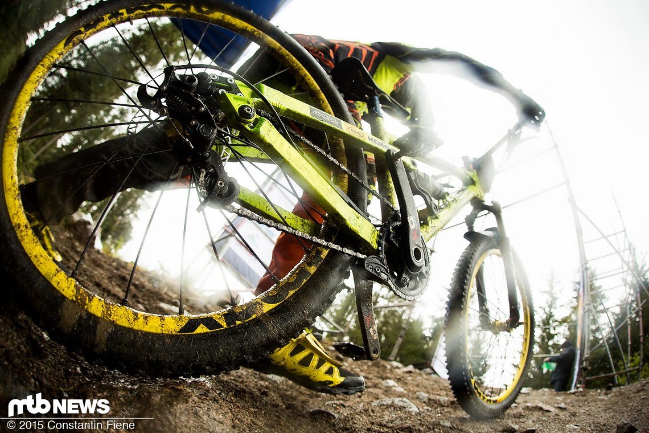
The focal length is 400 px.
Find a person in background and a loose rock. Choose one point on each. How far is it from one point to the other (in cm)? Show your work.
Person in background: pixel (286, 248), depth: about 106.7 cm
Loose rock: pixel (397, 404), depth: about 132.8 cm
Offset in the image plane: about 64.3 cm
Depth offset = 132.8 - 106.7 = 26.1 cm
Total distance = sqrt(offset in the image plane^2 + depth offset^2) = sqrt(64.3^2 + 26.1^2) = 69.4 cm
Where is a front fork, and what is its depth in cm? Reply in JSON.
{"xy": [505, 261], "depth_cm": 139.7}
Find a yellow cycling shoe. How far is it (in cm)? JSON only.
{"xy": [313, 367], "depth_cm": 97.6}
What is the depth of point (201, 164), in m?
0.739
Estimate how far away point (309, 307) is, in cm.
79.9
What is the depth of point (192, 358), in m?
0.666
